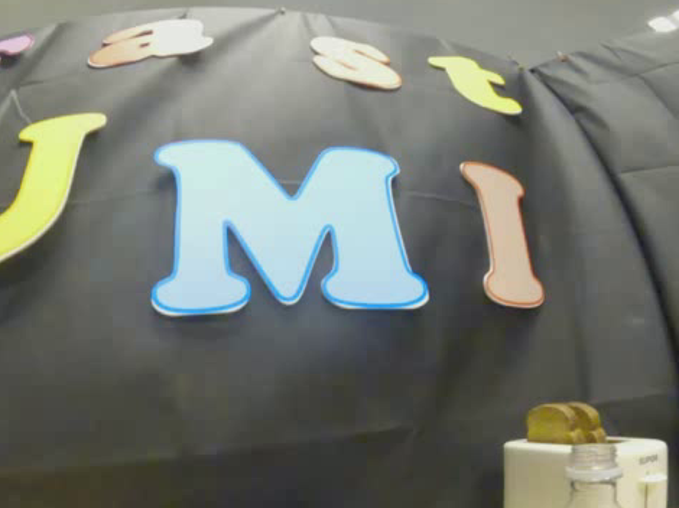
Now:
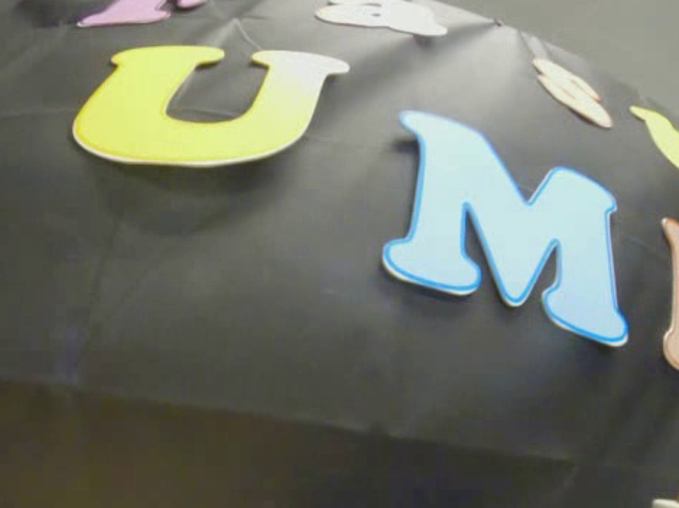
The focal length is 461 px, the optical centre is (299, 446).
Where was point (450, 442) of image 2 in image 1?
[261, 445]
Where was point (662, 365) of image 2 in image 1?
[489, 308]
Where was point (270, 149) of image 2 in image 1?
[38, 232]
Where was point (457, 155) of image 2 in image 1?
[214, 174]
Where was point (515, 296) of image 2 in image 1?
[289, 295]
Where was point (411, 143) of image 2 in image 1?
[168, 178]
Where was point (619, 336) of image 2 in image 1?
[418, 297]
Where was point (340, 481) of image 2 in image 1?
[173, 503]
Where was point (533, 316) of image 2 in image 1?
[318, 306]
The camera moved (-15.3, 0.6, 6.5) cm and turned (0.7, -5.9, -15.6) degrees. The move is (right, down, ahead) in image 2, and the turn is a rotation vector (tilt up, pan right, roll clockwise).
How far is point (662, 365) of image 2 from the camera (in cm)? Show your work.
In image 1: (489, 308)
Lens distortion: too large to triangulate
Estimated depth ≈ 52.4 cm
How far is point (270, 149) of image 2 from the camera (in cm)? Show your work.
In image 1: (38, 232)
Lens distortion: too large to triangulate
Estimated depth ≈ 42.6 cm
